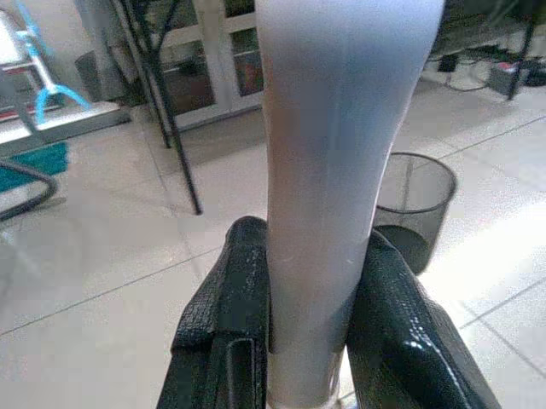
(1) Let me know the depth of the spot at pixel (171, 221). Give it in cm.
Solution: The depth is 107.1 cm.
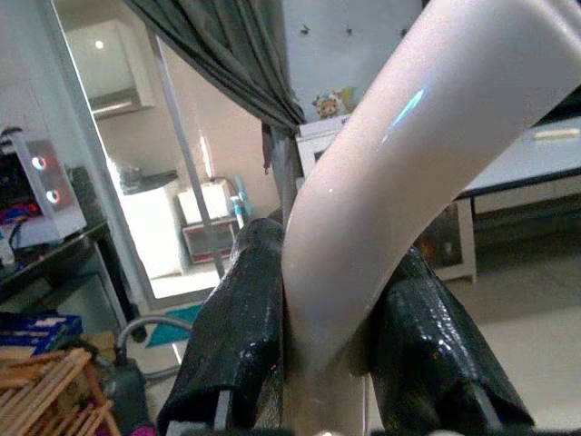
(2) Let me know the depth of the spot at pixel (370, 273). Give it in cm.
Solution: The depth is 6.0 cm.
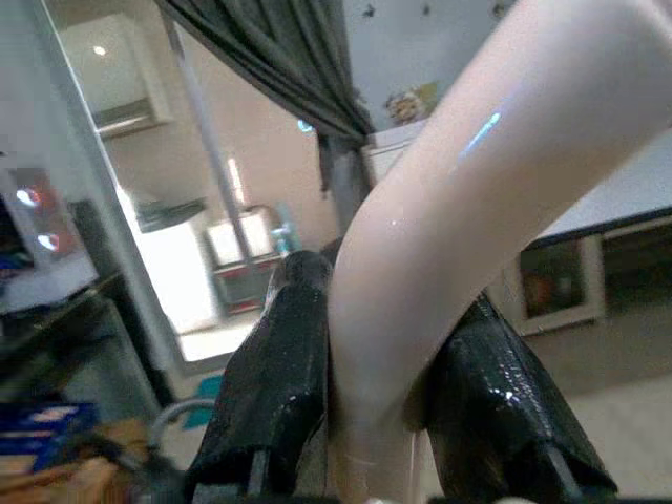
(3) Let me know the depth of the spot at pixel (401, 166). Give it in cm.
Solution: The depth is 6.2 cm.
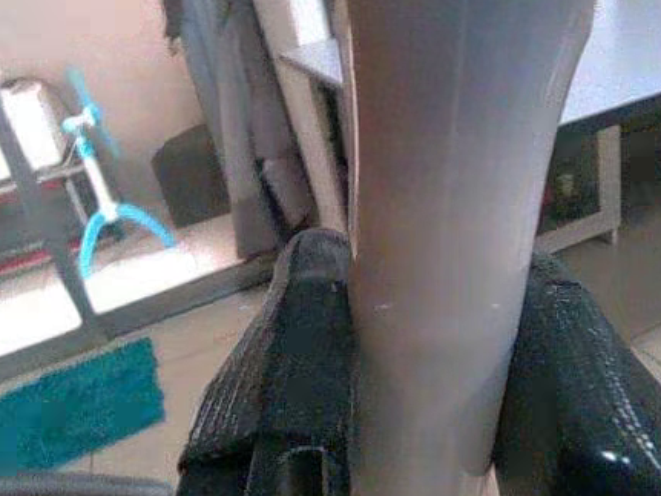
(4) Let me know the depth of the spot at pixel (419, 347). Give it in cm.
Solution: The depth is 6.7 cm.
